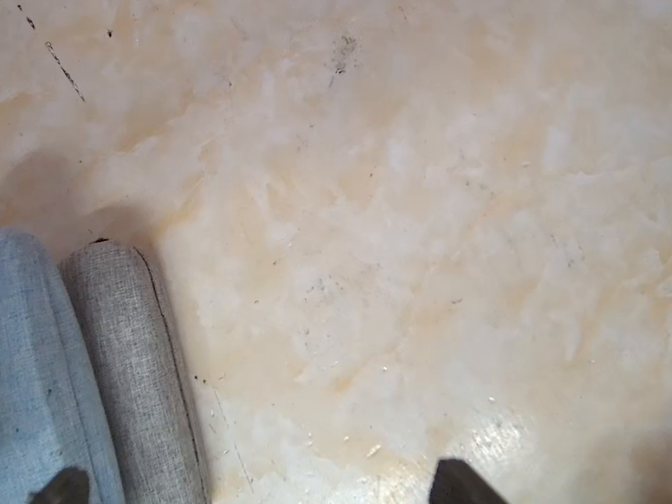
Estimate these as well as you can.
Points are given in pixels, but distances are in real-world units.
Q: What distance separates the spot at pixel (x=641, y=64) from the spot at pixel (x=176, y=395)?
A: 0.302m.
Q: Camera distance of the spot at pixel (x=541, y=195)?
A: 0.277m.
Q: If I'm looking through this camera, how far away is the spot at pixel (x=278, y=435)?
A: 0.263m.
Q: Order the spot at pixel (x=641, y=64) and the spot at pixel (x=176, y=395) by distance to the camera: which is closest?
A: The spot at pixel (x=176, y=395).
